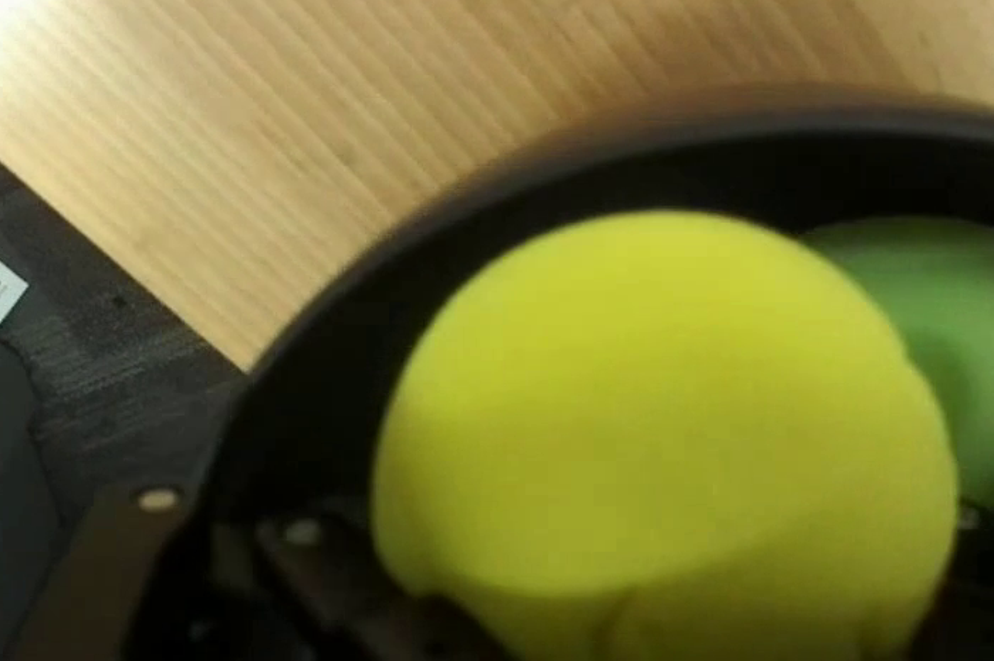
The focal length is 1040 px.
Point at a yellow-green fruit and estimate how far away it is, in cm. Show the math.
Location: (668, 464)
Opposite edges: (375, 460), (952, 460)
Apparent size = 952 − 375 = 577 px
Real size ≈ 6.0 cm
Depth = focal length × real size ÷ apparent size = 1040 × 6.0 ÷ 577 = 10.8 cm
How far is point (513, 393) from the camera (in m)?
0.111
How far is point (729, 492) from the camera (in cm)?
10.4
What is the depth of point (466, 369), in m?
0.114
